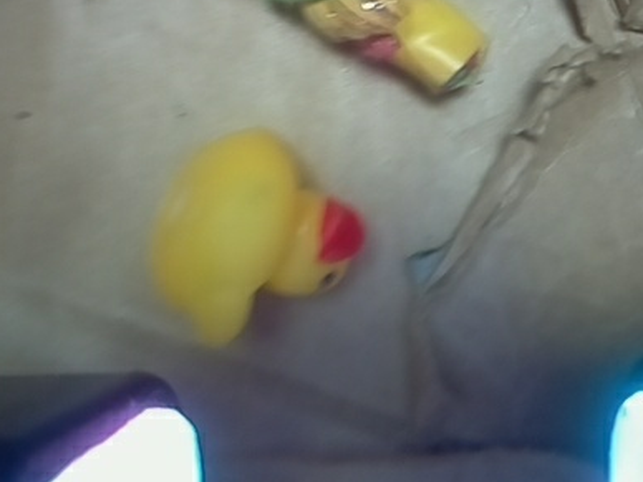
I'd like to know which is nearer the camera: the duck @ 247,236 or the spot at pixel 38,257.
the duck @ 247,236
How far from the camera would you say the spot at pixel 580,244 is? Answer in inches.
approx. 3.8 in
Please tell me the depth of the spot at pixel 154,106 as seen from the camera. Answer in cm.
approx. 10.3 cm
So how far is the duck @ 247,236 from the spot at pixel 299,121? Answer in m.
approx. 0.029 m
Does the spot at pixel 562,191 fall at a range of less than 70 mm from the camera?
no
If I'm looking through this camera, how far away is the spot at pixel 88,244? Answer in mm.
approx. 108 mm
